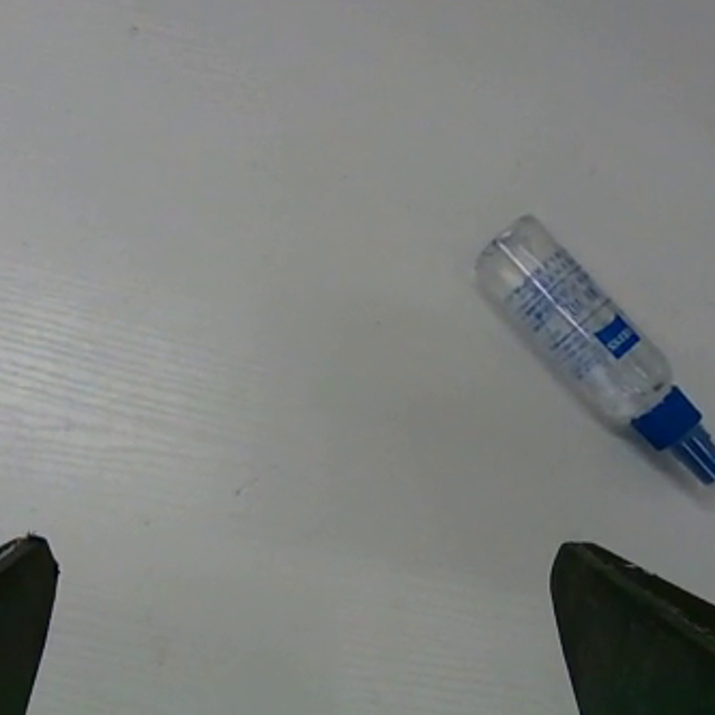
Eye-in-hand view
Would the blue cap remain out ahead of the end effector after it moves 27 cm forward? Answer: nope
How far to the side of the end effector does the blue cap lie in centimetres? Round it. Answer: right 14 cm
